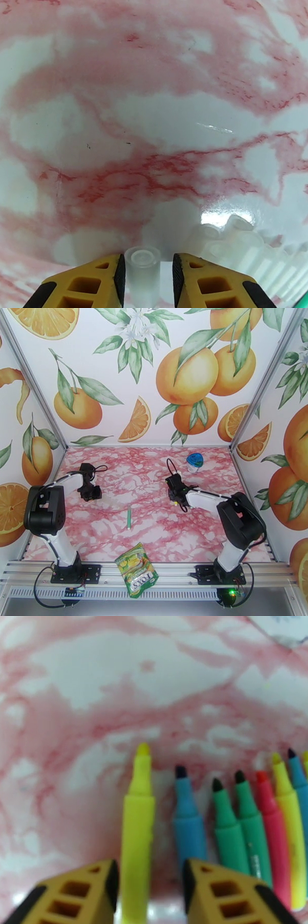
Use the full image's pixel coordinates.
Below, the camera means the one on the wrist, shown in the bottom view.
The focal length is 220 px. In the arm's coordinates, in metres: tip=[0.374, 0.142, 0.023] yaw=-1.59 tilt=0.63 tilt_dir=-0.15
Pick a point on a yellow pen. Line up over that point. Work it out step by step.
Yellow pen: at (137, 833)
Going straight down, the gripper lands at: (155, 863)
Error right in the image ~ -0.008 m
Error up in the image ~ 0.018 m
Image right, in the arm's axes = (cos(yaw), sin(yaw)) = (cos(-1.59), sin(-1.59)) = (-0.019, -1.000)
Image up, in the arm's axes = (-sin(yaw), cos(yaw)) = (1.000, -0.019)
Move = error right * image right + error up * image up = -0.008 * (-0.019, -1.000) + 0.018 * (1.000, -0.019) = (0.018, 0.008) m
Goal = tip + move = (0.374, 0.142) + (0.018, 0.008) = (0.392, 0.150) m
Distance to move = sqrt(0.018**2 + 0.008**2) = 0.01970 m
Lined up to begin with (within 0.02 m)? 0.01970 < 0.02, so yes
